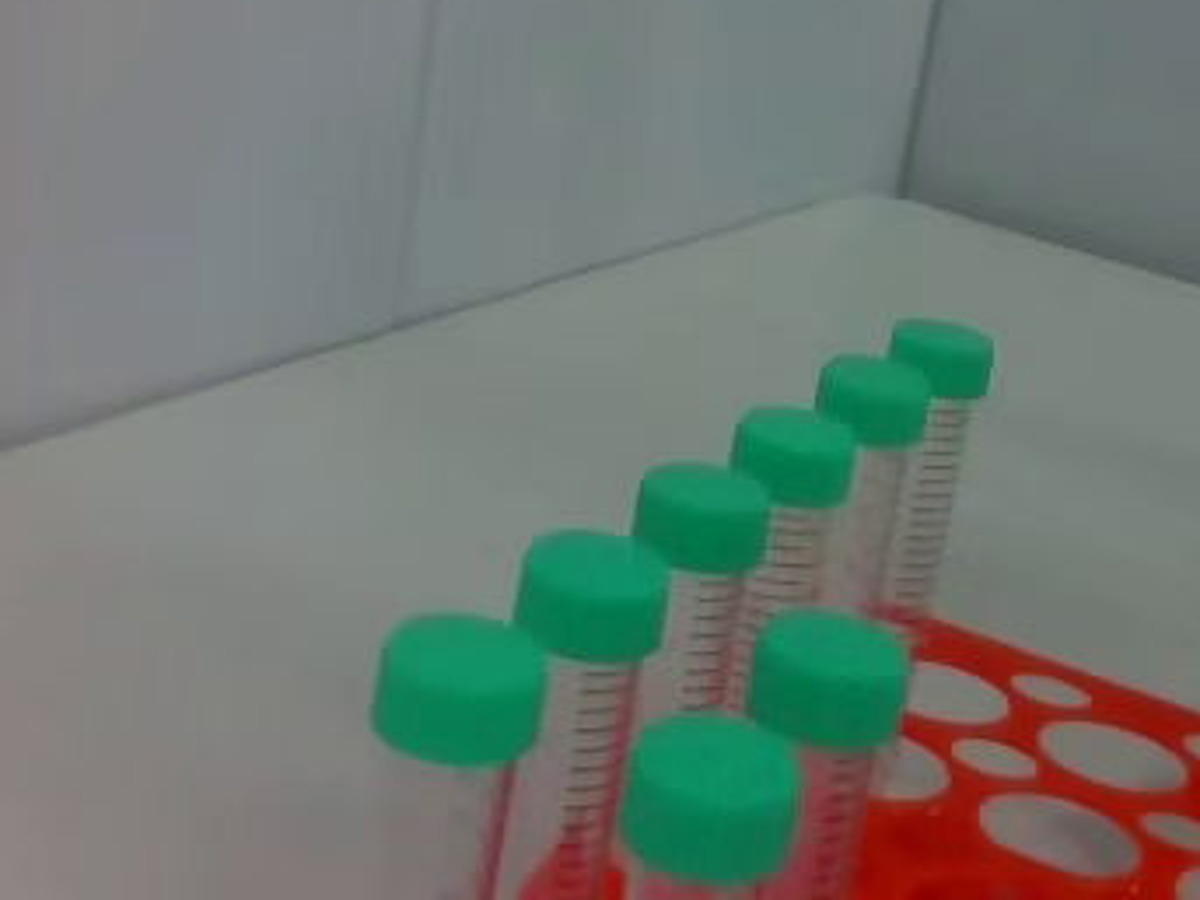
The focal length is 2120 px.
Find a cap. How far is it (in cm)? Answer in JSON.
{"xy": [711, 789], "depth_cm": 24.7}
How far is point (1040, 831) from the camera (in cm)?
39.0
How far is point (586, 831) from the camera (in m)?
0.307
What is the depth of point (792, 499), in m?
0.355
